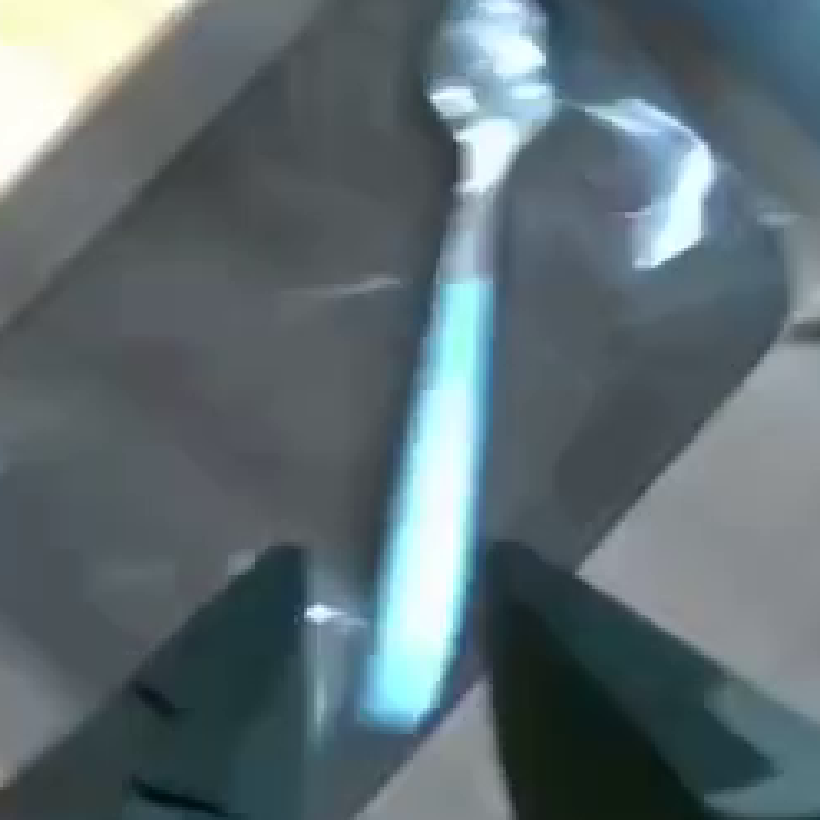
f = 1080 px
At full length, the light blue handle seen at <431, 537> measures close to 3.8 in.
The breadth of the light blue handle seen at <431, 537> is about 0.7 in.
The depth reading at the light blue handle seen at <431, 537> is 8.8 in.
